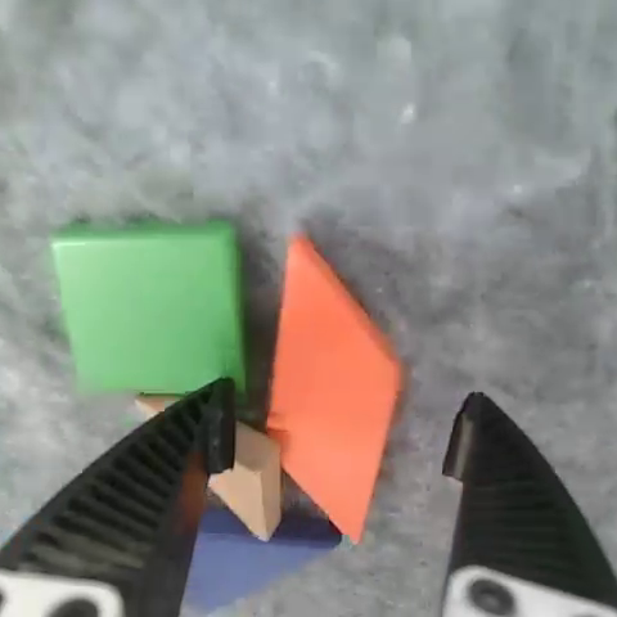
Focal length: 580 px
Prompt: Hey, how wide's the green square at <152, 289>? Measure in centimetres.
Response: 4 centimetres

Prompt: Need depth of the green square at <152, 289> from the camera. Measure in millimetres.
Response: 117 millimetres

